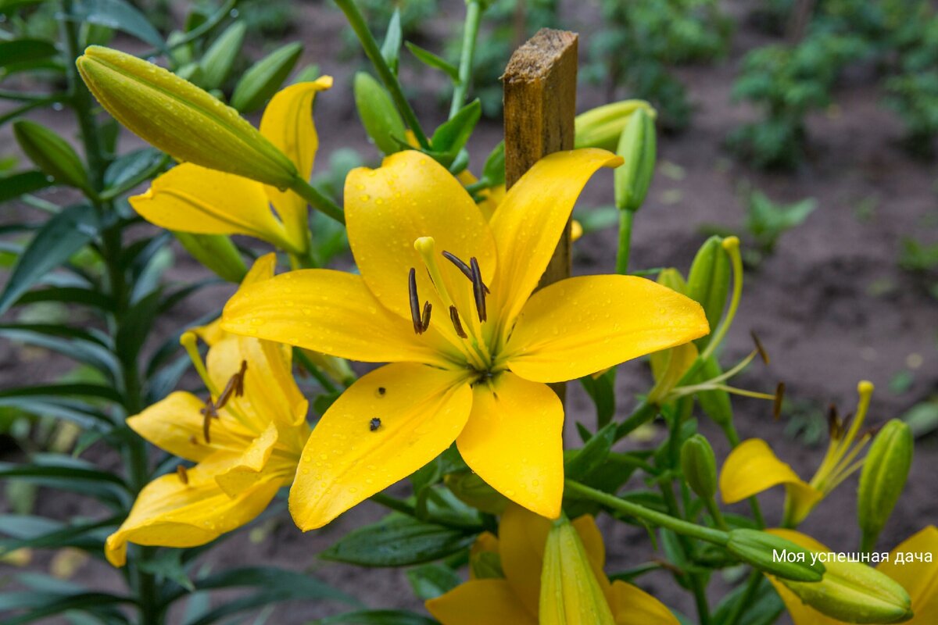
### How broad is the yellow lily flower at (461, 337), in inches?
Roughly 5.4 inches.

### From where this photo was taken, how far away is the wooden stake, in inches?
Roughly 17.5 inches.

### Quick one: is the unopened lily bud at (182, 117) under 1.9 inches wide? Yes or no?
Yes.

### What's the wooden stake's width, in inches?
Roughly 1.0 inches.

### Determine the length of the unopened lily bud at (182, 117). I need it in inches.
Roughly 3.4 inches.

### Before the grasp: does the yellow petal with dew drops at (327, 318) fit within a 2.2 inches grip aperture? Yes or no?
Yes.

